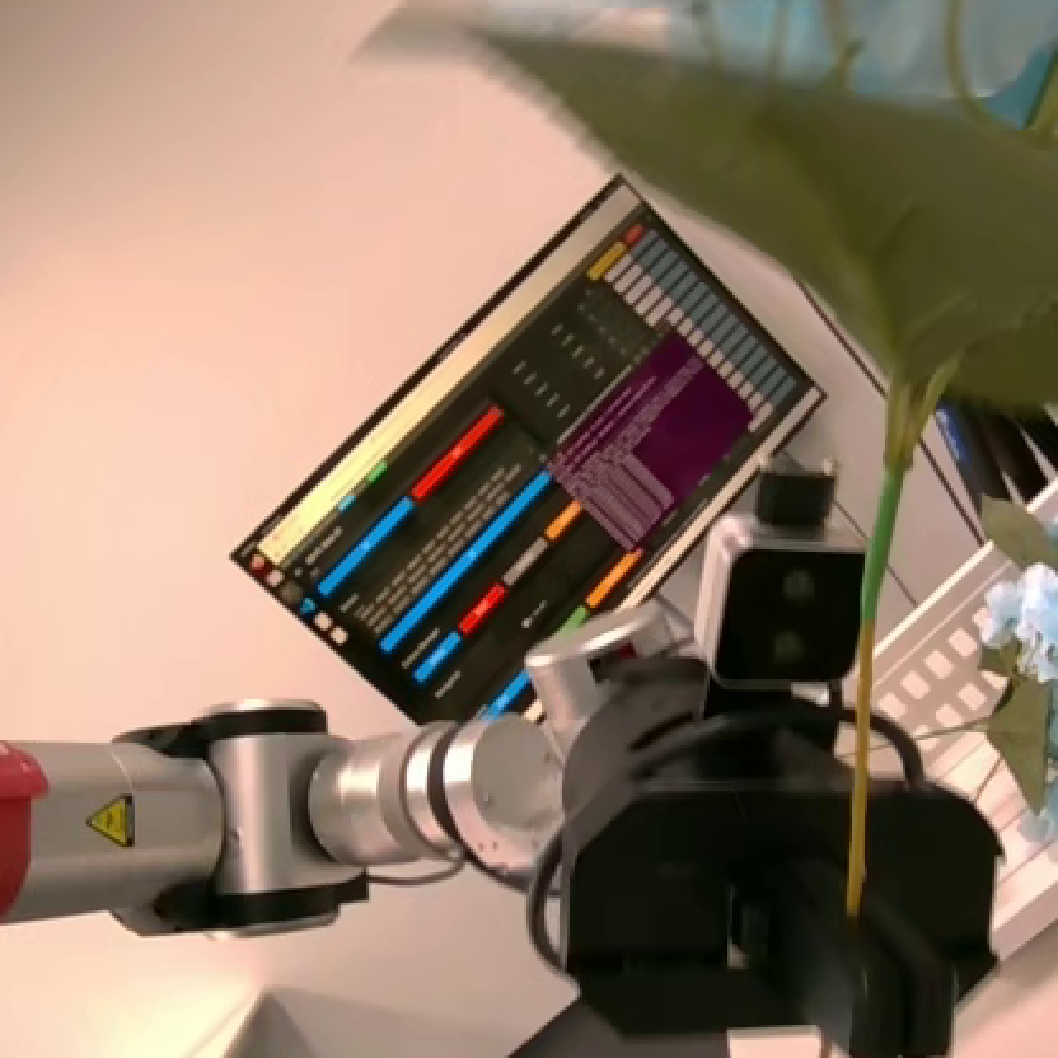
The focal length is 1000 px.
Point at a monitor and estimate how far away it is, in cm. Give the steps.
Location: (545, 469)
Edge pixels: (347, 660), (726, 291)
Apparent size = sqrt((726 - 347)**2 + (660 - 291)**2) = 529 px
Actual size ~ 109.6 cm
Depth = focal length * actual size / apparent size = 1000 * 109.6 / 529 = 207.2 cm
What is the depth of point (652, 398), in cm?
203.4
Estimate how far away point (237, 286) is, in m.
2.190
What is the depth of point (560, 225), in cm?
214.6
